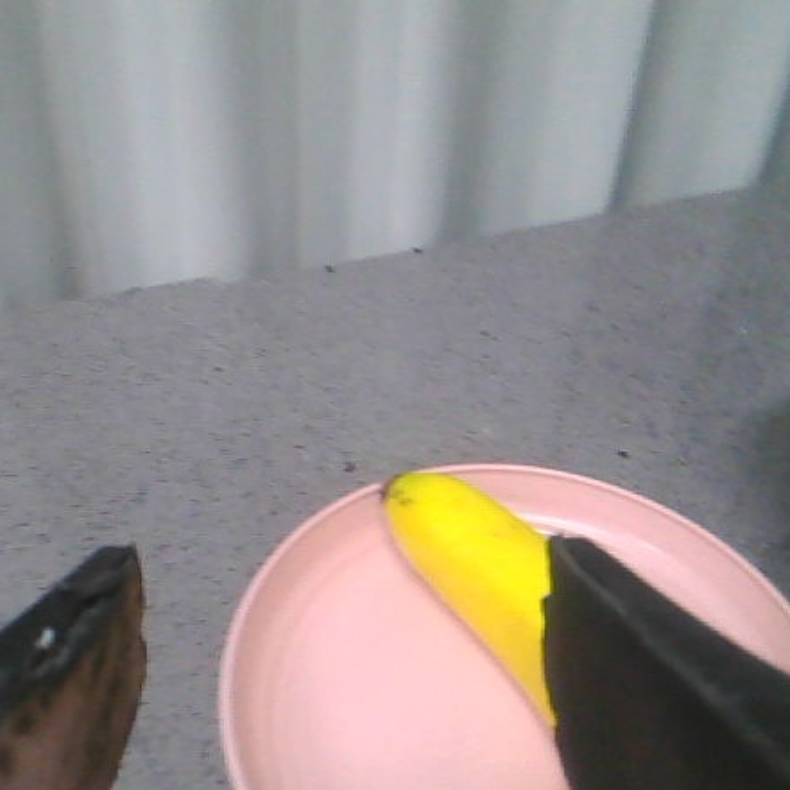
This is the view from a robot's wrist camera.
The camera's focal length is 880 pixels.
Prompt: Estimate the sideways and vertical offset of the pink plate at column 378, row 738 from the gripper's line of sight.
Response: 1.6 cm to the right and 14.2 cm down

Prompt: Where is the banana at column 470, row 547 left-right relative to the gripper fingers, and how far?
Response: 5.1 cm to the right

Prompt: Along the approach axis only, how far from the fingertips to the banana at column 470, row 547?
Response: ~18.1 cm

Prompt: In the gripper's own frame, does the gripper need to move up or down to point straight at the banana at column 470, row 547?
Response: down

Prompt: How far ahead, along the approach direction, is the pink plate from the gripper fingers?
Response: ~14.2 cm

